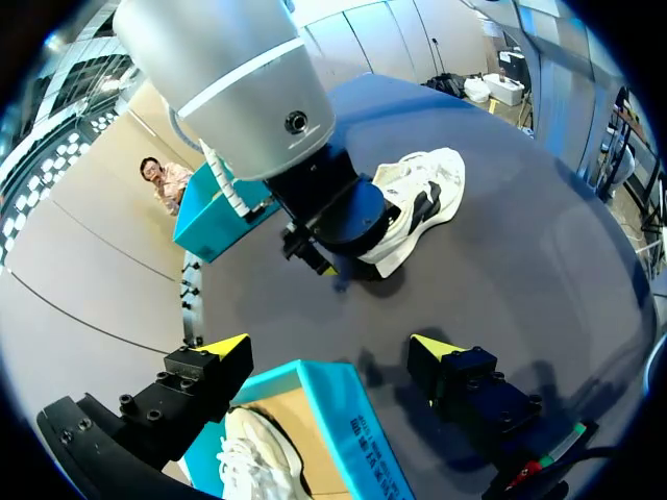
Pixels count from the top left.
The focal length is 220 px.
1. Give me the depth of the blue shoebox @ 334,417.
173 millimetres.
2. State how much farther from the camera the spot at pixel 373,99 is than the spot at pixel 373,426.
429 millimetres.
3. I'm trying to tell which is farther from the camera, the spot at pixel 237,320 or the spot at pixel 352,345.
The spot at pixel 237,320.
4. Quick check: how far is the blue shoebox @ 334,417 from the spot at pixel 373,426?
102 millimetres.
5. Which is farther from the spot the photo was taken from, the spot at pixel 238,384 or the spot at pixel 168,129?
The spot at pixel 168,129.
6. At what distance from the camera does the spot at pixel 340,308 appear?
358 millimetres.
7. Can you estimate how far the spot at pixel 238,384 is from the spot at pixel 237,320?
402 millimetres.
